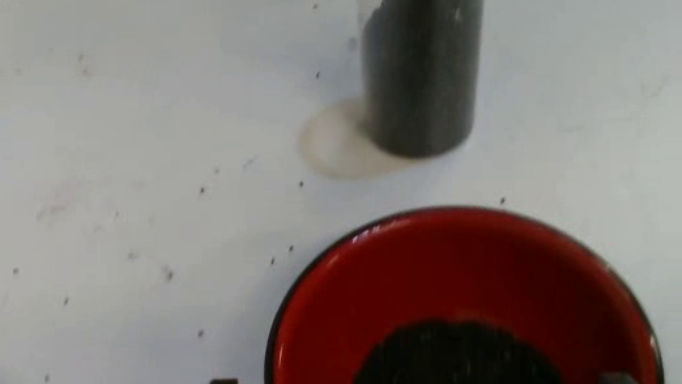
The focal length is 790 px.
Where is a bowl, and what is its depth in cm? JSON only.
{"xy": [461, 362], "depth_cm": 37.2}
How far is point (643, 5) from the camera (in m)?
0.504
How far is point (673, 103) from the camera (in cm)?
45.5
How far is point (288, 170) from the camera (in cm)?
47.9
